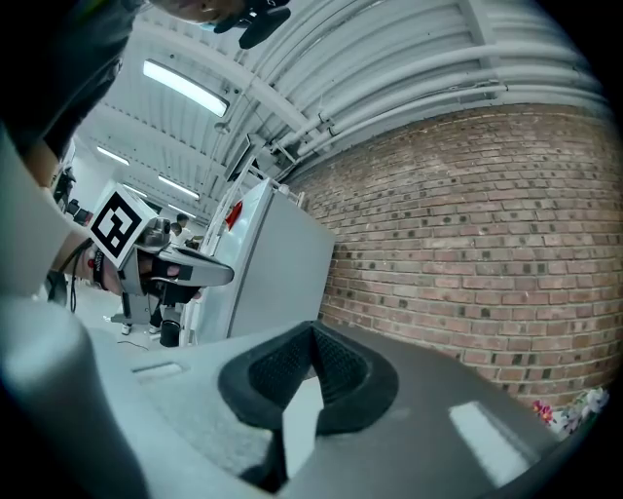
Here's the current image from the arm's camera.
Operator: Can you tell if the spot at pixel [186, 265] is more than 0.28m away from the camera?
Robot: no
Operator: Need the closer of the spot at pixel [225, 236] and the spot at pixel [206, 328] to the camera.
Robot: the spot at pixel [206, 328]
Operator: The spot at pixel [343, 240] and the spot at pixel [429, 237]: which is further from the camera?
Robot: the spot at pixel [343, 240]
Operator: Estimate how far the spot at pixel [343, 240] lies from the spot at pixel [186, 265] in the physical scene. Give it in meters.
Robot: ~0.941m
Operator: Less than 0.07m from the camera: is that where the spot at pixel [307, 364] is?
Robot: no
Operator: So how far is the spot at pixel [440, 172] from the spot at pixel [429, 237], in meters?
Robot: ~0.436m
